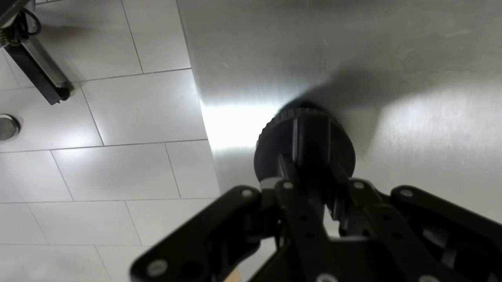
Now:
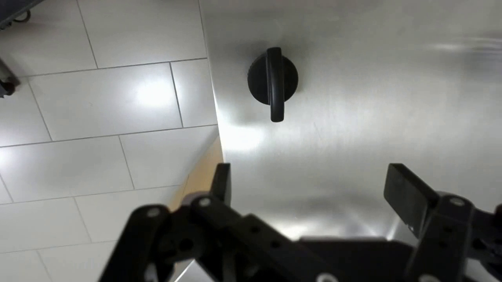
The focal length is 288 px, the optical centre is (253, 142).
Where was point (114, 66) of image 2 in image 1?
[159, 70]
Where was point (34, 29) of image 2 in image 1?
[83, 34]
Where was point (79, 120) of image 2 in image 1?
[127, 126]
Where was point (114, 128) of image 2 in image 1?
[161, 135]
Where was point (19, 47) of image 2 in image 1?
[71, 53]
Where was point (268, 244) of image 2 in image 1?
on the gripper
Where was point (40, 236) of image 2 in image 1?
[97, 234]
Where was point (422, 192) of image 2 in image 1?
on the gripper
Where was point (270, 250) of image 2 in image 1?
on the gripper
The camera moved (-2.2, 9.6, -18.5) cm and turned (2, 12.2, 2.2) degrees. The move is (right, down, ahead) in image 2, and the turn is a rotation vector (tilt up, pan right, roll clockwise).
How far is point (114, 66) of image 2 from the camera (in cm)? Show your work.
Match in image 1: (159, 70)
Lens distortion: small
Without the rotation = (159, 70) rotated by (-2, -12.2, -2.2) degrees = (83, 79)
Disparity in x = 83 - 114 = -31 px
Pixels from centre = 83 - 253 = -170 px
Depth = (focal length * move right - pixels from centre * move ahead) / disparity = (288 * (-2.2) - (-170) * (-18.5)) / (-31) = (-633.6 - 3145) / (-31) = -3778.6 / (-31) = 121.9 cm
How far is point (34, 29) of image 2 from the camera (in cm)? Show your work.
Match in image 1: (83, 34)
Lens distortion: small
Without the rotation = (83, 34) rotated by (-2, -12.2, -2.2) degrees = (-15, 37)
Disparity in x = -15 - 34 = -49 px
Pixels from centre = -15 - 253 = -268 px
Depth = (focal length * move right - pixels from centre * move ahead) / disparity = (288 * (-2.2) - (-268) * (-18.5)) / (-49) = (-633.6 - 4958) / (-49) = -5591.6 / (-49) = 114.1 cm
